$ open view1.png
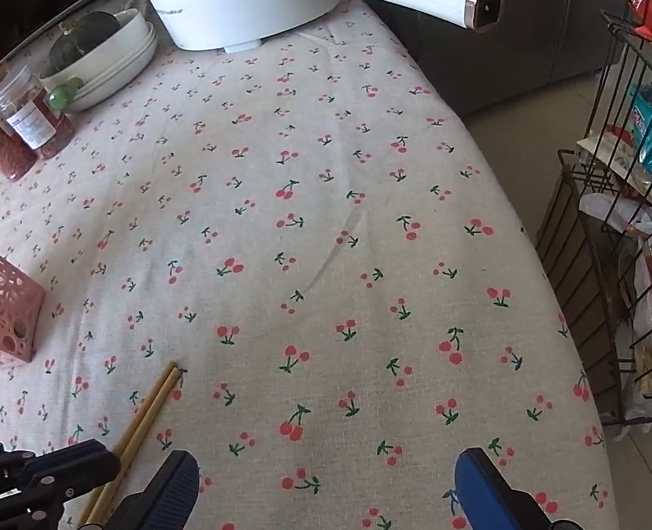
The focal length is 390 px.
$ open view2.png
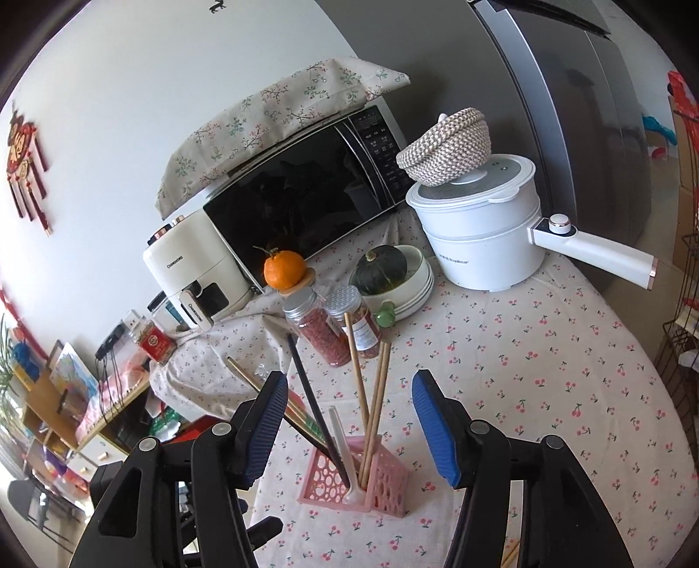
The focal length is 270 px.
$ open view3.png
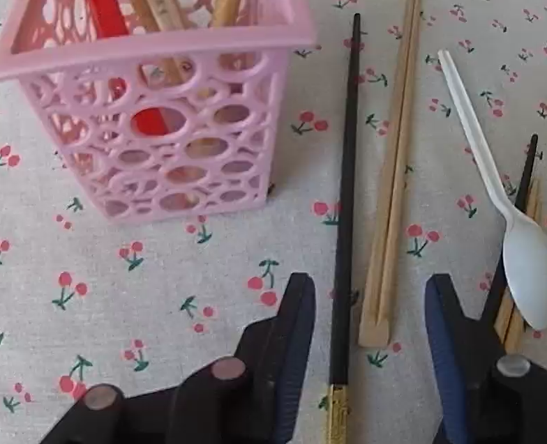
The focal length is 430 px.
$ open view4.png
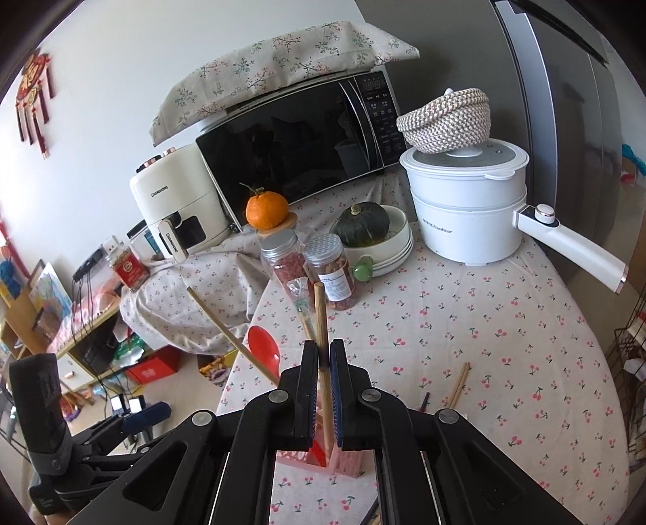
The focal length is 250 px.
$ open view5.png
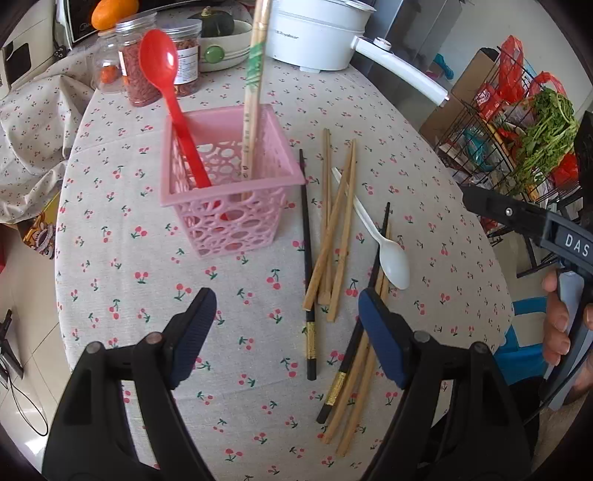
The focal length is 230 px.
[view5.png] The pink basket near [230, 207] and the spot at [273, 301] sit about 95 mm from each other.
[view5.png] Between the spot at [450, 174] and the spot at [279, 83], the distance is 343 mm.
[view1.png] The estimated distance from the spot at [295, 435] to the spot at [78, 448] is 121 mm.
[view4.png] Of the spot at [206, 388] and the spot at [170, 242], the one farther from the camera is the spot at [206, 388].
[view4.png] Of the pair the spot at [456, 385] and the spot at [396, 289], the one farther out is the spot at [396, 289].
